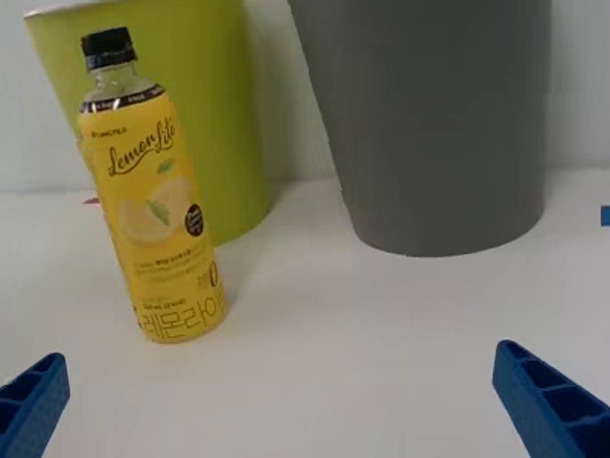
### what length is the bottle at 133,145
Roughly 20.5 centimetres

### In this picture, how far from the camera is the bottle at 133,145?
Roughly 35.5 centimetres

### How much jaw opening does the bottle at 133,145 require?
Roughly 6.1 centimetres

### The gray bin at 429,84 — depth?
Roughly 39.7 centimetres

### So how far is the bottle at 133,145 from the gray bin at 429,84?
Roughly 19.6 centimetres

